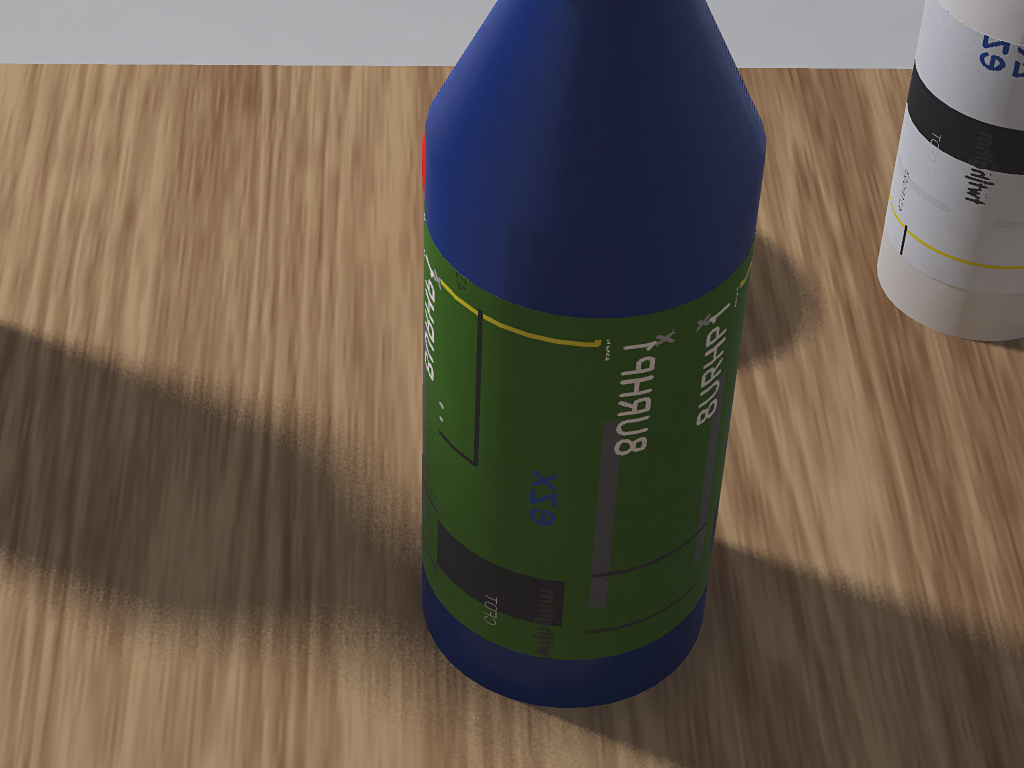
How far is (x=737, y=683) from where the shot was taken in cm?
45.7

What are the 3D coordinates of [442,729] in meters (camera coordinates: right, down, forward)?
(-0.014, 0.069, 0.446)

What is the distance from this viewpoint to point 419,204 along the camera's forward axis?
57.1cm

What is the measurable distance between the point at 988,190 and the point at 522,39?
180mm

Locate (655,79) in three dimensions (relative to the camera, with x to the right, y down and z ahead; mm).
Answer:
(23, -50, 363)

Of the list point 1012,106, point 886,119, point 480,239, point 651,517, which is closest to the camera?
point 480,239

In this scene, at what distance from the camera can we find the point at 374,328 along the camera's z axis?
535 millimetres

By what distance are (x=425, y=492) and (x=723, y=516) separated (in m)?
0.082

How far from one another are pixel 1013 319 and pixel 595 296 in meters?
0.190

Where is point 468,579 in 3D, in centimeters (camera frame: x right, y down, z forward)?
(-0.9, 3.8, 43.6)

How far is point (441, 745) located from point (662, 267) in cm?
12.0

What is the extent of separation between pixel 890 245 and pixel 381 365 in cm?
12.8

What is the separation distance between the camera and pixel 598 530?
416mm

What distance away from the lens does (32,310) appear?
0.536 m

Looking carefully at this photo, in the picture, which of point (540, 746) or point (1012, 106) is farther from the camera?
point (1012, 106)

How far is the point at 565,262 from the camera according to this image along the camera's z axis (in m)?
0.373

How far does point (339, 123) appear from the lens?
0.595 metres

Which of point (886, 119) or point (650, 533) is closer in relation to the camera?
point (650, 533)

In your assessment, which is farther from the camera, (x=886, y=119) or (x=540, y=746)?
(x=886, y=119)

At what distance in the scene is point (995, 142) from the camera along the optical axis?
0.500m

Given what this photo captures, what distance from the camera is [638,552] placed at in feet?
1.389

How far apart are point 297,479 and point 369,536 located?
24 mm

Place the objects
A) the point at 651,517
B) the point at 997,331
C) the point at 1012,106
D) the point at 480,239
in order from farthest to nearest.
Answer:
the point at 997,331
the point at 1012,106
the point at 651,517
the point at 480,239
